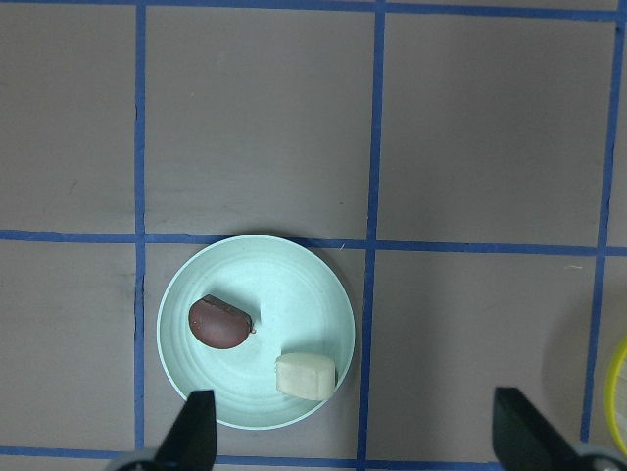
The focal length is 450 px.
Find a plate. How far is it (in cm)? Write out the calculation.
Position in the image: (266, 275)
Edge pixels: (157, 332), (354, 332)
Apparent size = 354 - 157 = 197 px
Actual size ~ 20.0 cm
Depth = focal length * actual size / apparent size = 450 * 20.0 / 197 = 45.7 cm
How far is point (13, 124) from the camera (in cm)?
46.8
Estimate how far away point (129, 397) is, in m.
0.490
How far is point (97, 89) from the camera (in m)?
0.465
